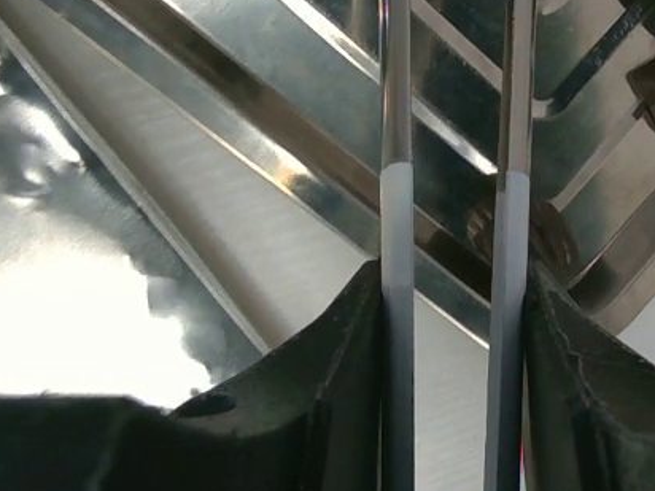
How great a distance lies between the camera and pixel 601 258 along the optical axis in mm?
215

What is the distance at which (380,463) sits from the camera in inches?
4.33

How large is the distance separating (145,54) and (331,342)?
0.122 meters

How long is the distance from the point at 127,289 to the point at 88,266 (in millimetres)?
13

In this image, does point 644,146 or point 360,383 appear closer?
point 360,383

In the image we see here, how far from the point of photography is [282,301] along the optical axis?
219 millimetres

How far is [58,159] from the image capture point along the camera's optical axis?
0.670 feet

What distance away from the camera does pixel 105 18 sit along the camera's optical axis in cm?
18.8

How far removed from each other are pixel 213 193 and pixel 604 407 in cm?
15.7

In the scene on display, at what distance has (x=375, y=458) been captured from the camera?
10.4 cm

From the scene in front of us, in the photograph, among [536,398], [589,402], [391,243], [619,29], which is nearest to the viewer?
[589,402]

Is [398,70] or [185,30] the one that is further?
[185,30]

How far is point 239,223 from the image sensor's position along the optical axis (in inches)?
8.36

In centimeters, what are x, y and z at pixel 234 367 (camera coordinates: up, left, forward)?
(-3.7, 2.7, 22.2)

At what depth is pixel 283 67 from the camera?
0.651 feet

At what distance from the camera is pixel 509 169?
0.394 ft

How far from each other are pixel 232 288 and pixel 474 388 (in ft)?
0.279

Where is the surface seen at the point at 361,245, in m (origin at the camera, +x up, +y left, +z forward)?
(0.000, -0.011, 0.205)

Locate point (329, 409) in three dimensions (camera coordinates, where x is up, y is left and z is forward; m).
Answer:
(-0.017, -0.001, 0.075)

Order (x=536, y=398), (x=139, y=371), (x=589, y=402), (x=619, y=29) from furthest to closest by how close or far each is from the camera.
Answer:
1. (x=139, y=371)
2. (x=619, y=29)
3. (x=536, y=398)
4. (x=589, y=402)

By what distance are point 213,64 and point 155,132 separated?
2.6 centimetres

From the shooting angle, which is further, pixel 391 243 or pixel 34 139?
pixel 34 139

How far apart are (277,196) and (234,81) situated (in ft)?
0.116
